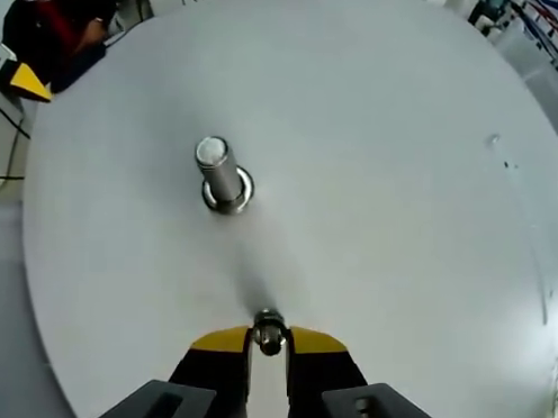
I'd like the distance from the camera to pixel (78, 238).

15.6 centimetres

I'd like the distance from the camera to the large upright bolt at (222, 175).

12.1 centimetres

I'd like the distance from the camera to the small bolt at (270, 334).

11.6 centimetres

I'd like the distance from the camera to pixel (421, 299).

15.5 centimetres

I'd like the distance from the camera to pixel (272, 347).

11.4 centimetres

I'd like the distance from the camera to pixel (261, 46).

23.3 centimetres

